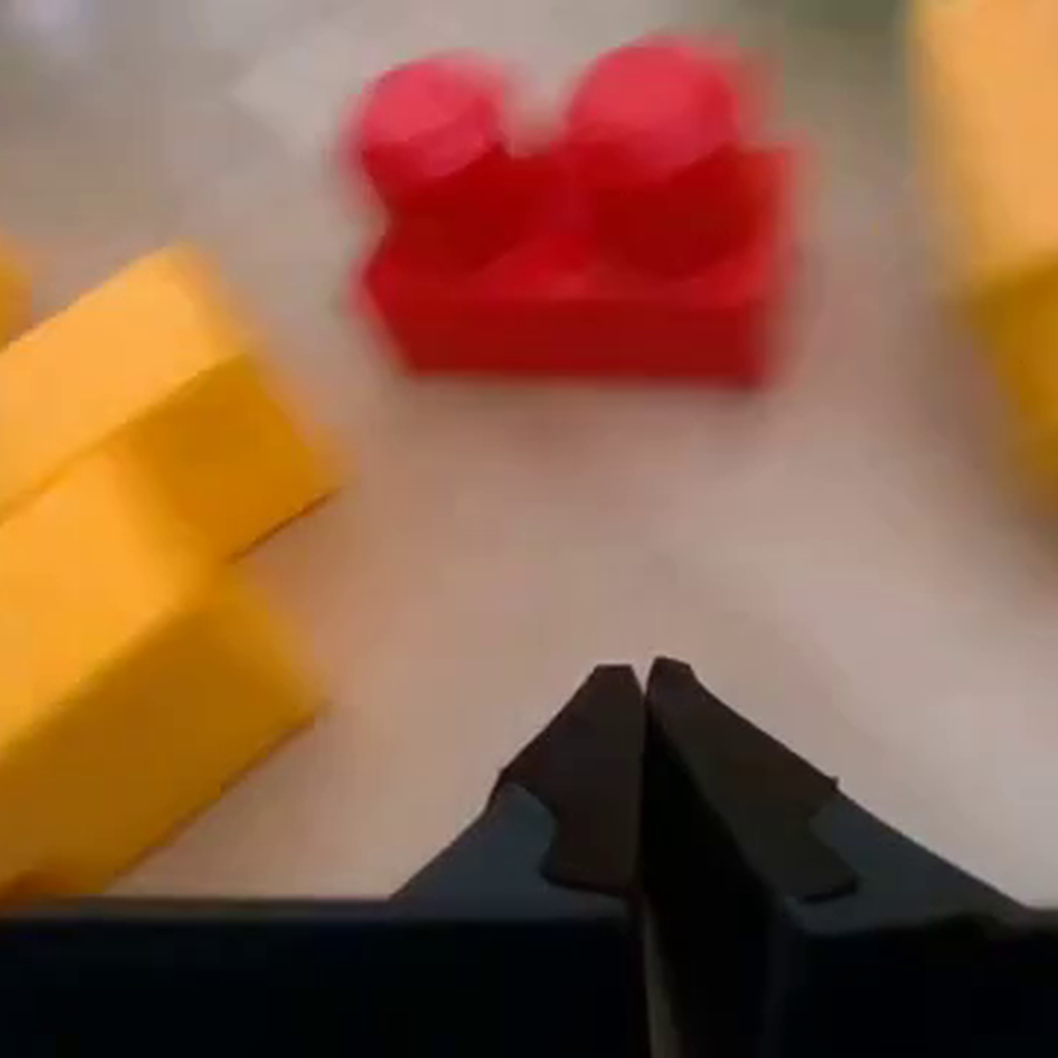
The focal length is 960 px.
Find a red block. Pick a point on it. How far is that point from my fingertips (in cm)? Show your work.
Where the fingertips would meet: pixel (644, 696), depth ≈ 10.9 cm
Red block: pixel (580, 254), depth ≈ 13.2 cm
Forward = object depth - fingertip depth = 13.2 - 10.9 = 2.3 cm
Right of the fingertips ≈ -0.7 cm
Down from the fingertips ≈ -5.7 cm
Total distance = √(forward² + right² + down²) = √(2.3² + (-0.7)² + (-5.7)²) = 6.2 cm
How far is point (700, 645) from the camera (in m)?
0.120
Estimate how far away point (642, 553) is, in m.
0.129
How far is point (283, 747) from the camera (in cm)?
12.7
